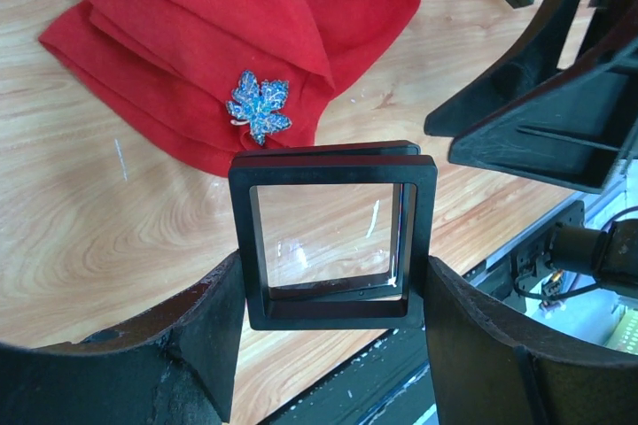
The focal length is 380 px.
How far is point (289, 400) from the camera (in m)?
0.305
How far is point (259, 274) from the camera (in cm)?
13.5
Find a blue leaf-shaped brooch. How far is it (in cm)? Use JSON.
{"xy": [258, 105], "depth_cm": 23.2}
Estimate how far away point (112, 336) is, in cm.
7.1
